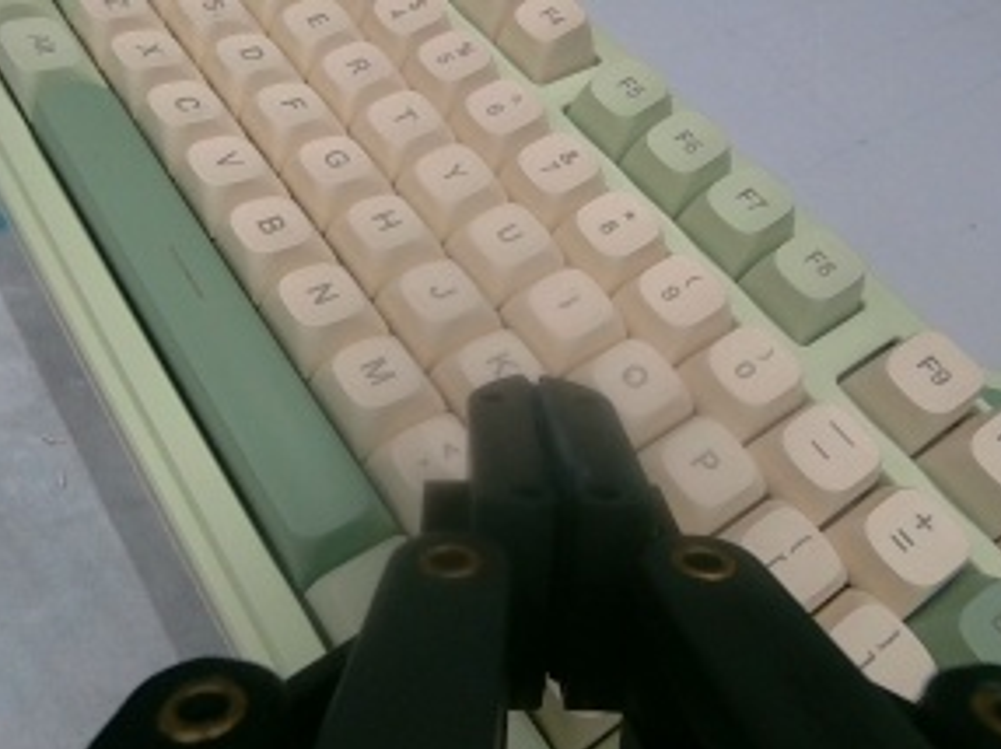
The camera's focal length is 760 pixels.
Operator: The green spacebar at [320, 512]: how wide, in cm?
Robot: 1.7 cm
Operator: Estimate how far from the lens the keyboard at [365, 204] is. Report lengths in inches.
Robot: 5.8 in
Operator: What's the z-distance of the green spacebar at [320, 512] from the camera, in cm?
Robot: 11.5 cm
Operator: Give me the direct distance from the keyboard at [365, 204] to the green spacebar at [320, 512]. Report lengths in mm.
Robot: 64 mm
